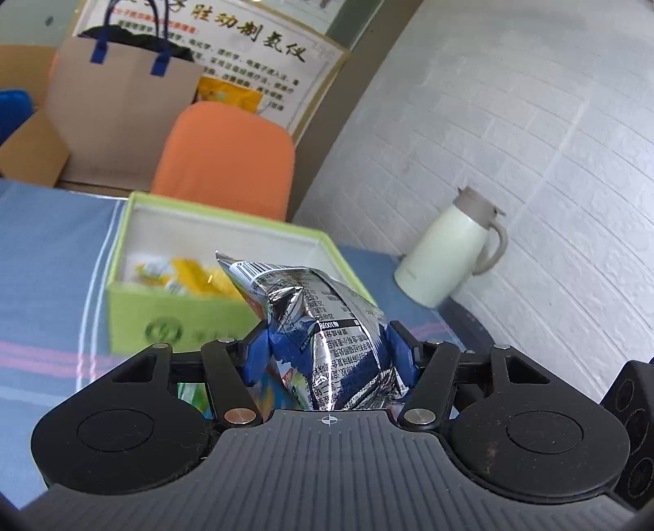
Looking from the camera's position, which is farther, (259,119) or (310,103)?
(310,103)

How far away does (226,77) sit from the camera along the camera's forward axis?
840 millimetres

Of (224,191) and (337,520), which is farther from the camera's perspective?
(224,191)

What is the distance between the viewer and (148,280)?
0.937ft

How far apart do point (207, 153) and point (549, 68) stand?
2.880 ft

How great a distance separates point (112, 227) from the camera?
344 mm

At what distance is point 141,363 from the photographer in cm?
7.6

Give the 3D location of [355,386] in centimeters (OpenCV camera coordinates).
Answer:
(0.8, 5.0, 11.2)

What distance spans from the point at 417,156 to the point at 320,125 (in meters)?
0.458

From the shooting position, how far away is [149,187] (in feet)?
2.385

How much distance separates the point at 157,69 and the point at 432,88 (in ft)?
2.569

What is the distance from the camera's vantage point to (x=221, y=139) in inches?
26.18

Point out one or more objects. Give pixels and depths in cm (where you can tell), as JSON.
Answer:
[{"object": "orange chair", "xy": [225, 155], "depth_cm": 68.5}, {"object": "silver foil snack packet", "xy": [327, 319]}, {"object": "cream thermos jug", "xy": [449, 253], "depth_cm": 57.8}, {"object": "open green box", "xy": [172, 323], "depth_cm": 23.0}, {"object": "blue tablecloth", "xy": [45, 262]}, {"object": "brown paper bag", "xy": [119, 102], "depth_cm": 54.8}]

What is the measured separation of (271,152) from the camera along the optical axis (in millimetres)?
754

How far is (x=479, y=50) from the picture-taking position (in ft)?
2.172

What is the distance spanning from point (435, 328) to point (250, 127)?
63.8cm

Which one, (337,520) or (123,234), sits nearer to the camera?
(337,520)

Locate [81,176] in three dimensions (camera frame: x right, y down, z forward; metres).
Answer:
(-0.669, -0.216, 0.583)
